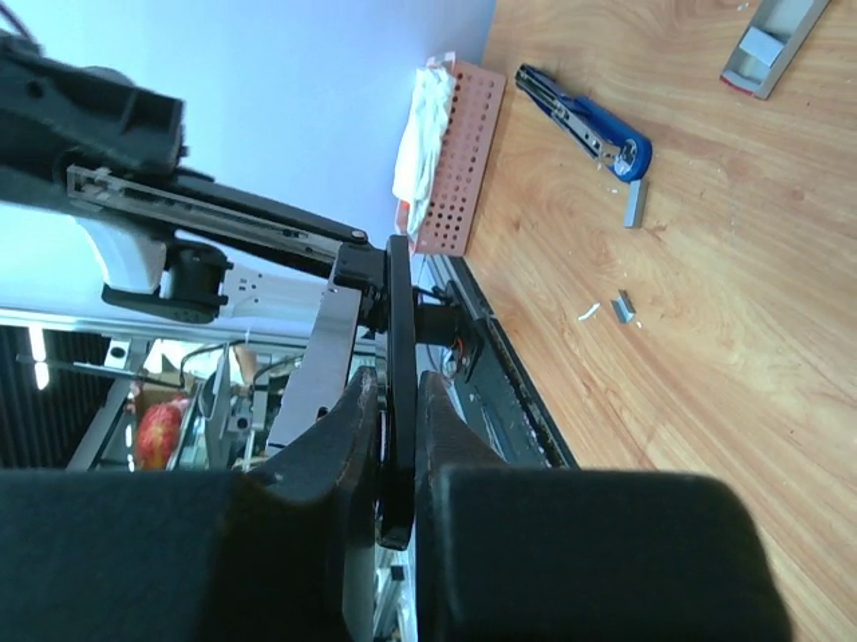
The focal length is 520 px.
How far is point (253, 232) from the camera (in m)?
0.258
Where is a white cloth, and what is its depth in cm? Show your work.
Position in the image: (426, 126)
Opposite edges: (408, 202), (439, 68)
Size in pixels = sqrt((439 - 408)**2 + (202 - 68)**2) = 138 px
Physical size ~ 20.4 cm
Depth = focal length * physical size / size in pixels = 520 * 20.4 / 138 = 76.9 cm
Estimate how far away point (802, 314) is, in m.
0.268
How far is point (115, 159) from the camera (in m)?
0.235
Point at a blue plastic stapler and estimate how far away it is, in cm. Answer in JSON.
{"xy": [608, 139], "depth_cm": 42.1}
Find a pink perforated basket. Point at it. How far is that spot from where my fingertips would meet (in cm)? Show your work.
Where the fingertips would meet: at (402, 386), depth ~ 14.9 cm
Pink perforated basket: at (445, 233), depth ~ 79.8 cm
Forward = object depth - fingertip depth = 79.8 - 14.9 = 64.9 cm
Right of the fingertips ~ 3.8 cm
Down from the fingertips ~ -14.9 cm
Distance = sqrt(forward**2 + right**2 + down**2) = sqrt(64.9**2 + 3.8**2 + (-14.9)**2) = 66.7 cm
